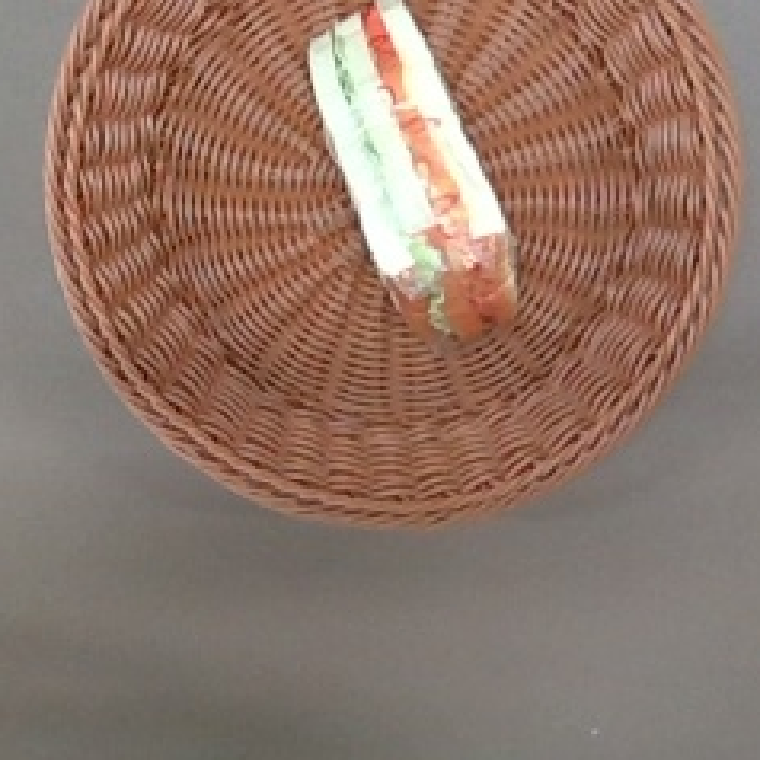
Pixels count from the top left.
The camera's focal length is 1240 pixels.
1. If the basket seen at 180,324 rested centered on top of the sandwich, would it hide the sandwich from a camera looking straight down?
yes
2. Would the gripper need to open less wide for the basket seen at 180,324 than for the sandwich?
no
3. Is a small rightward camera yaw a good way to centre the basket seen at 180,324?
no
